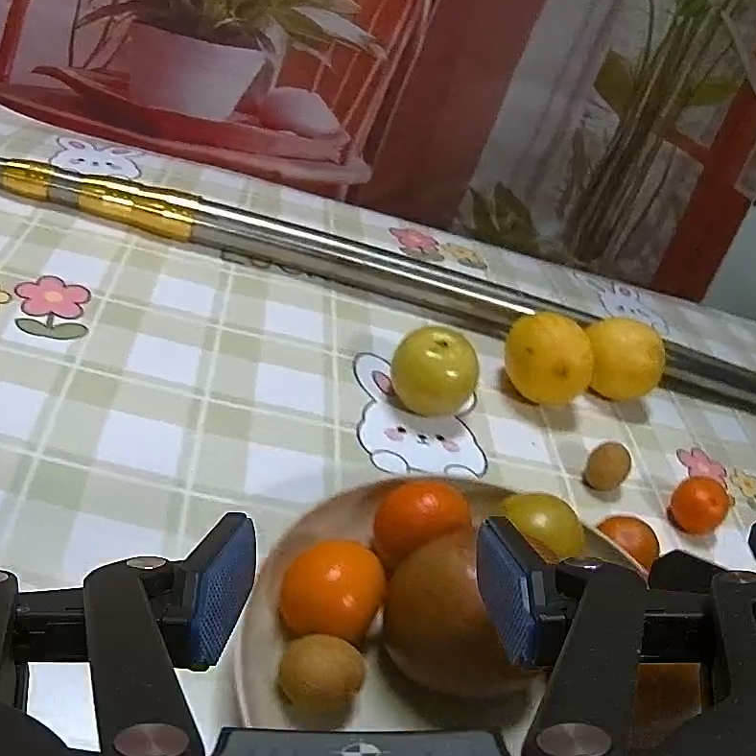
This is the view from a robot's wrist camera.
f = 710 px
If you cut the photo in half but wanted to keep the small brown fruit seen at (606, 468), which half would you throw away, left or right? Left
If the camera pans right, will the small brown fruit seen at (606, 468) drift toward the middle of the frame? Yes
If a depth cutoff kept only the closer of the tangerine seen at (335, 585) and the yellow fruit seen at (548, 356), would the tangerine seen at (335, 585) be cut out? No
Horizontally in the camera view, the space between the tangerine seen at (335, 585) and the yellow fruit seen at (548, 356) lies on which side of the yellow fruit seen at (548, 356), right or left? Left
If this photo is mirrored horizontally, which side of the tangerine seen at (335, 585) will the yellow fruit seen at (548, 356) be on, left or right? Left
